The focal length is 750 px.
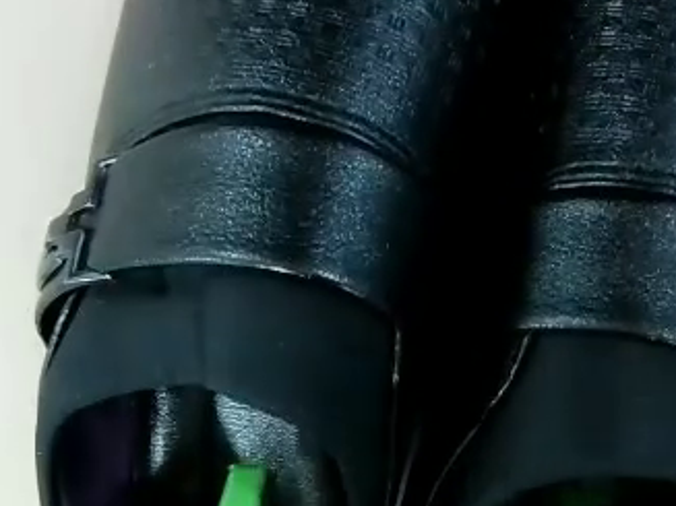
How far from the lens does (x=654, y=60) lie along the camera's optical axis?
11.3cm

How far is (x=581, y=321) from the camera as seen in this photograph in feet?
0.345

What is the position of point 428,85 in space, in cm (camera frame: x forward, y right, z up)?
(12.0, 1.5, 2.8)

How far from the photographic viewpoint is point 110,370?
11.3cm

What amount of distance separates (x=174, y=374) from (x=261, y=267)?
21 mm

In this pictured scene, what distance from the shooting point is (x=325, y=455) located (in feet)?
0.362

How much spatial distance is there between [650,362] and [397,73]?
6.0cm

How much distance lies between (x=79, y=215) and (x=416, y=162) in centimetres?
5.8

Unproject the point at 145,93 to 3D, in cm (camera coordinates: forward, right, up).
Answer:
(12.6, -3.4, 2.8)

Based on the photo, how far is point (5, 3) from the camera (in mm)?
187

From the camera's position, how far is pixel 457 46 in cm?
12.3

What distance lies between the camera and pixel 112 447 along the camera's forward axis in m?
0.124

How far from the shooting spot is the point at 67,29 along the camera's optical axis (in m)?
0.186

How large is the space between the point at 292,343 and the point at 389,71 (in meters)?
0.046

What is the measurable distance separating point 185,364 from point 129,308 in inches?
0.54

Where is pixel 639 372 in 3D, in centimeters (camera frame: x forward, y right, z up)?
(10.1, 4.3, -1.7)

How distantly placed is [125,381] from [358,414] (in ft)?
0.120

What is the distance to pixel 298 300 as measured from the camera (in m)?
0.110
